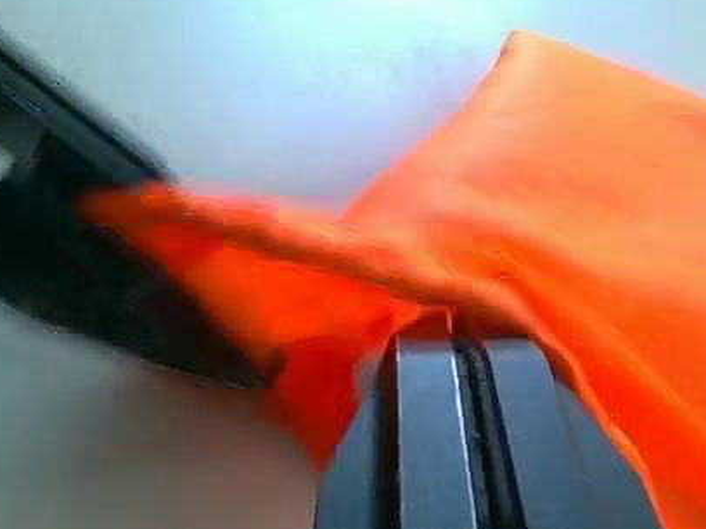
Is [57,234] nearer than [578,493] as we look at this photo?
No

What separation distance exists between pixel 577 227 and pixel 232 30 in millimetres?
129

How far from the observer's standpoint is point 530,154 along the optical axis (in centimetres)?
18.6

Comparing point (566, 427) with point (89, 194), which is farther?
point (89, 194)

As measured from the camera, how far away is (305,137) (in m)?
0.20

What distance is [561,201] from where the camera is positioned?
0.17 meters

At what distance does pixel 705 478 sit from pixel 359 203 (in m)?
0.10

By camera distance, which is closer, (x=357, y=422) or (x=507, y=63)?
(x=357, y=422)

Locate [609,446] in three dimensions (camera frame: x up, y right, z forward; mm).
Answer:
(-18, 26, 67)

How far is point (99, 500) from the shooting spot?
118mm

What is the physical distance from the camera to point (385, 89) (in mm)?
222

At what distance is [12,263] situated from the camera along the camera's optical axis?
0.371 feet

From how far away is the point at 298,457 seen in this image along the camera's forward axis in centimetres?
12.7

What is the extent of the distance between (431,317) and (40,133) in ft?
0.23

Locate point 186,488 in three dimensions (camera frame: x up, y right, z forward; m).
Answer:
(-0.040, -0.030, 0.121)

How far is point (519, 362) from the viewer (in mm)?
73

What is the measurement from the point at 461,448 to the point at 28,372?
9.9 cm
